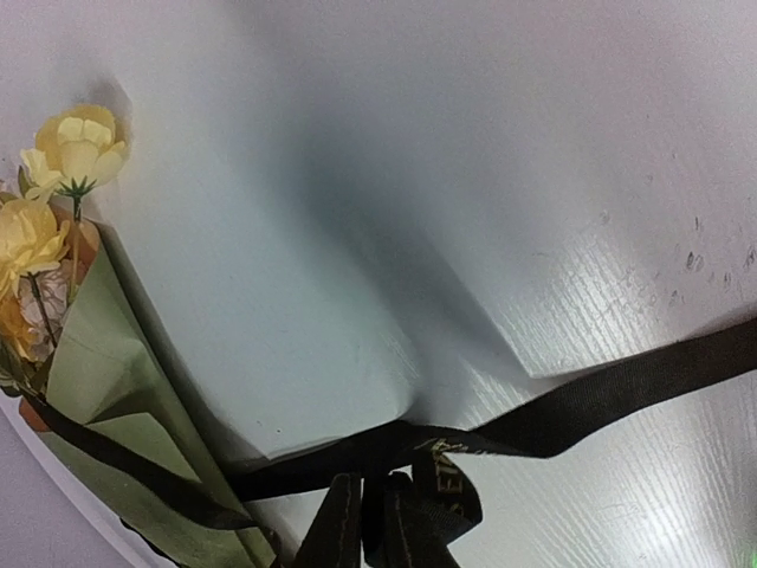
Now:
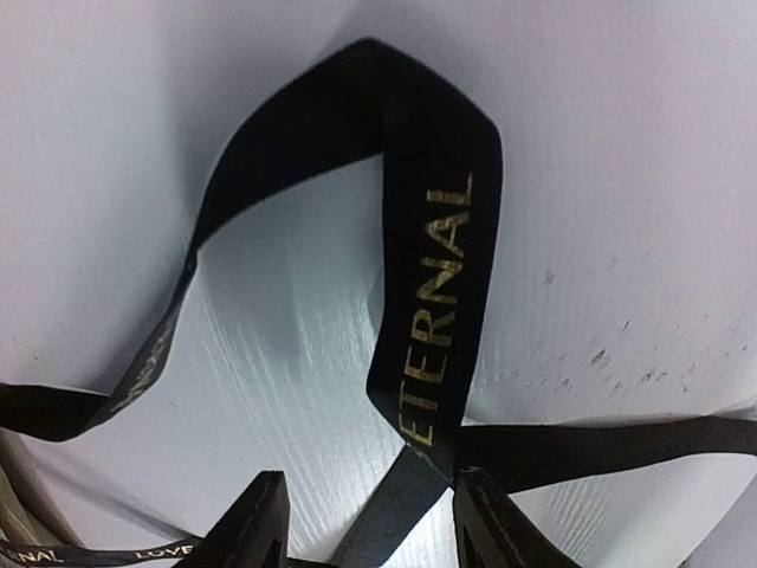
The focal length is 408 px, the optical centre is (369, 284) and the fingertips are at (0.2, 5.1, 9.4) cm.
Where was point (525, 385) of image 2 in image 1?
[640, 310]
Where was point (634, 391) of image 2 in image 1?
[746, 276]
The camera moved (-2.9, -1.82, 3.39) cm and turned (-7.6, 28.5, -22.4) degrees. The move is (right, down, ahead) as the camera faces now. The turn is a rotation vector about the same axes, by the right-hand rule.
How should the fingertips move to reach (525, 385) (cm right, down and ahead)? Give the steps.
In image 1: (640, 310)
Lens distortion: too large to triangulate
Depth ≈ 11.9 cm
Right of the camera ≈ 4.9 cm
Down from the camera ≈ 3.1 cm
From the fingertips = (right, down, depth) − fingertips = (4.9, 3.1, 11.9) − (0.2, 5.1, 9.4) = (4.7, -2.0, 2.5) cm
Between the fingers? no
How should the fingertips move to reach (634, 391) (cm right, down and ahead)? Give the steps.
In image 1: (746, 276)
Lens distortion: too large to triangulate
Depth ≈ 12.0 cm
Right of the camera ≈ 9.3 cm
Down from the camera ≈ 3.8 cm
From the fingertips = (right, down, depth) − fingertips = (9.3, 3.8, 12.0) − (0.2, 5.1, 9.4) = (9.1, -1.3, 2.6) cm
Between the fingers? no
